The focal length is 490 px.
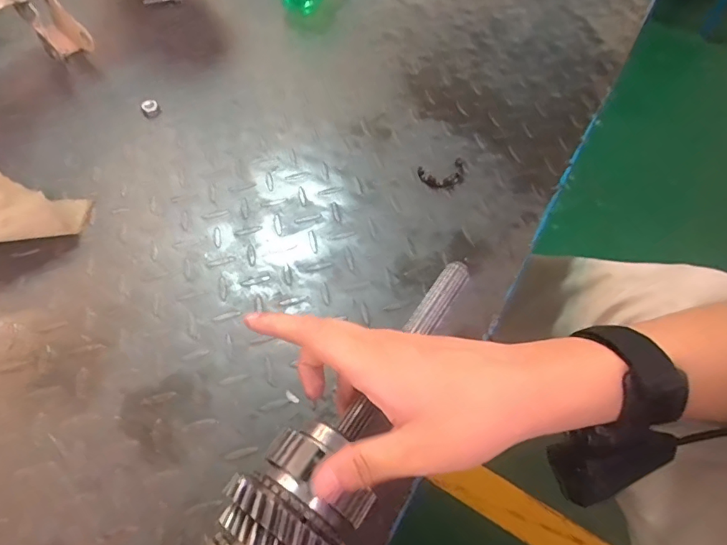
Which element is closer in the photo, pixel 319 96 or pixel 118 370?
pixel 118 370

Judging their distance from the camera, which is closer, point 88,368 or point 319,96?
point 88,368

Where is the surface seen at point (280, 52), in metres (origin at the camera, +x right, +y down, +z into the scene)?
(-0.105, -0.275, 0.615)

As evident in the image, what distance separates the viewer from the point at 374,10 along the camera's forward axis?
2.195ft

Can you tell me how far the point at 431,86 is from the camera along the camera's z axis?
22.24 inches

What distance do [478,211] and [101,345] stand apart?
0.345 meters

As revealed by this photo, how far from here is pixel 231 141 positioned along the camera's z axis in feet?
1.712

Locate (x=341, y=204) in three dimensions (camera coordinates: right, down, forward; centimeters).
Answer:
(-2.1, -6.5, 47.0)

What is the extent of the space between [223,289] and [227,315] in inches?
1.04

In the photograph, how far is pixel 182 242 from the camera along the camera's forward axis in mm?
445

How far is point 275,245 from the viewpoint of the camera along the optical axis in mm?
443

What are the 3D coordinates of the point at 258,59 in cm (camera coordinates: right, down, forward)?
(-12.9, -26.2, 60.5)

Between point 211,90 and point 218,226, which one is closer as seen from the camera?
point 218,226

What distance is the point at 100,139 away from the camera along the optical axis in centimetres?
51.9

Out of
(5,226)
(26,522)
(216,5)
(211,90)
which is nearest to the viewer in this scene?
(26,522)

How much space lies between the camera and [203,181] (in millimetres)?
488

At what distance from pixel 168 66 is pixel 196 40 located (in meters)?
0.057

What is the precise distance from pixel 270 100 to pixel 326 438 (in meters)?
0.416

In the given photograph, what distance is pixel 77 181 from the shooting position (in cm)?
48.6

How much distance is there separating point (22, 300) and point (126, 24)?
0.422 meters

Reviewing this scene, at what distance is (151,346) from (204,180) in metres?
0.181

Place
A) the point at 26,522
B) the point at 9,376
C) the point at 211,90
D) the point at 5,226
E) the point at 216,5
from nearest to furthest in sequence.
the point at 26,522 < the point at 9,376 < the point at 5,226 < the point at 211,90 < the point at 216,5

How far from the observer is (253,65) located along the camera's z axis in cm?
59.8
